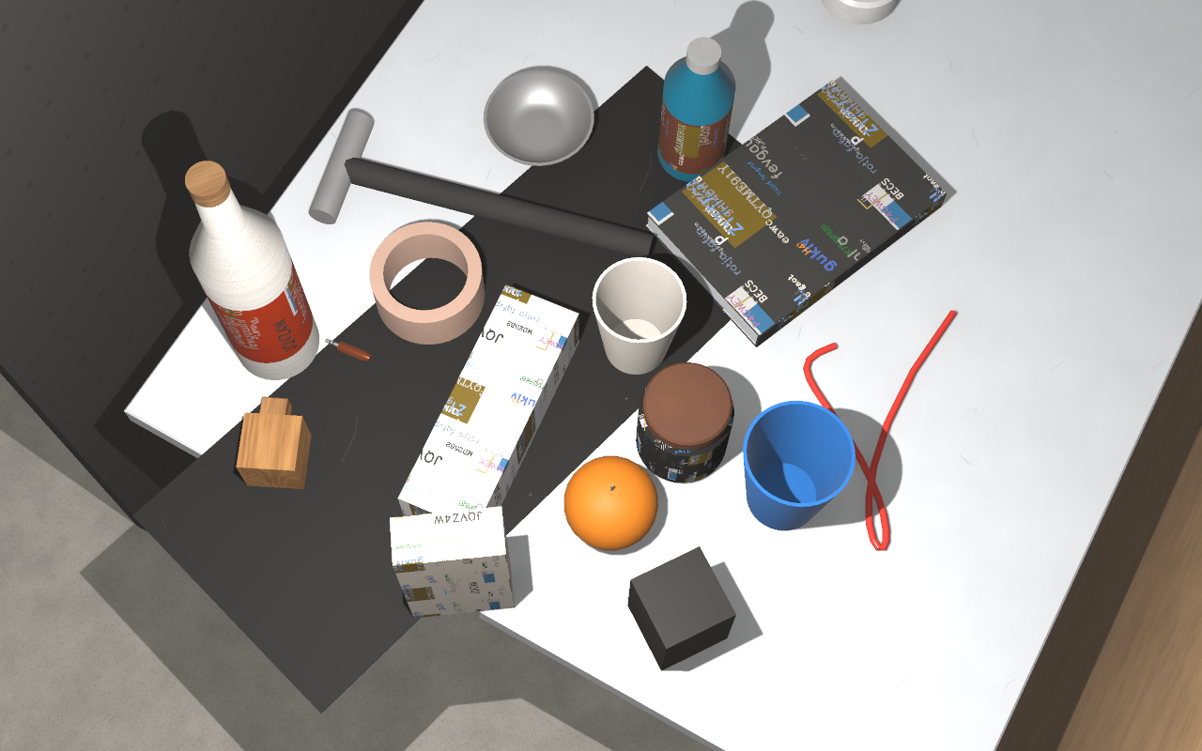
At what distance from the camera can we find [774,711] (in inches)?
51.90

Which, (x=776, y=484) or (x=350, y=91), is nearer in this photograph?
(x=776, y=484)

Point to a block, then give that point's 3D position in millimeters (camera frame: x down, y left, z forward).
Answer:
(680,608), at (187, -64, 1264)

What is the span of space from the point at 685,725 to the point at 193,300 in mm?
810

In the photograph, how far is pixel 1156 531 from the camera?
1486 mm

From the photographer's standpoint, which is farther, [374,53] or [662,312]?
[374,53]

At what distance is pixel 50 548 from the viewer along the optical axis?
6.510ft

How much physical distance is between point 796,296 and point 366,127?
17.28 inches

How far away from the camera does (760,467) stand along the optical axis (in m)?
1.386

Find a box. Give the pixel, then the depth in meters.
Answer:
[453, 561], 1.196 meters

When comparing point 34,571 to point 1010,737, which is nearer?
point 1010,737

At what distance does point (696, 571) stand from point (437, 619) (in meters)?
0.750

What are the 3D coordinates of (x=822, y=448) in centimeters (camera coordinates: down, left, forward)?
(6.2, -18.9, 134.4)

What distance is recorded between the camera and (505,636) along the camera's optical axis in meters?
1.949

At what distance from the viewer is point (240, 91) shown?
1.656 metres

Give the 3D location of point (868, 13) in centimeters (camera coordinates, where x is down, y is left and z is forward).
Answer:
(-35.8, -26.4, 155.8)

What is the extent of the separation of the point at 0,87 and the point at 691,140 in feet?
1.942

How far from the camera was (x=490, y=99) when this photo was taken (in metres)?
1.505

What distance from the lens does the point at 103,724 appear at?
190.2 cm
